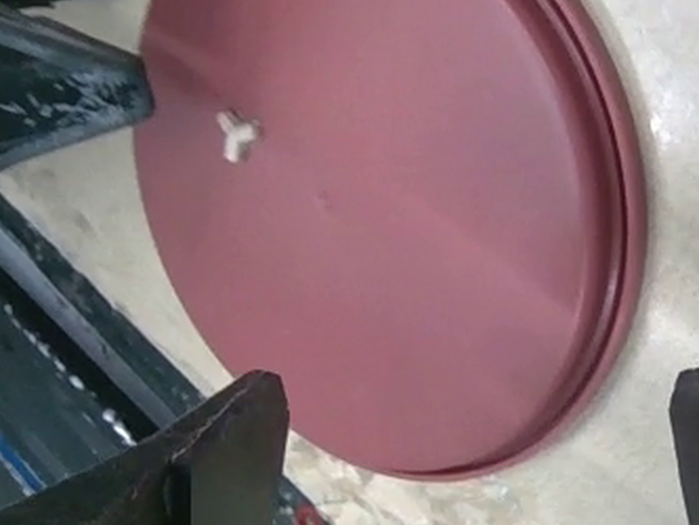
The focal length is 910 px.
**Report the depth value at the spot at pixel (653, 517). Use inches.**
7.5 in.

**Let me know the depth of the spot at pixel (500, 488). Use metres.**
0.217 m.

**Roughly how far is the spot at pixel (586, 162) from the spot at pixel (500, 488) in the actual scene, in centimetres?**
9.0 cm.

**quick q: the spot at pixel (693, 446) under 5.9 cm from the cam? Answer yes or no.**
No.

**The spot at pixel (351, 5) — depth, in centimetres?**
18.8 cm.

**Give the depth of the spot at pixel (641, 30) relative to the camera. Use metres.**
0.159 m.

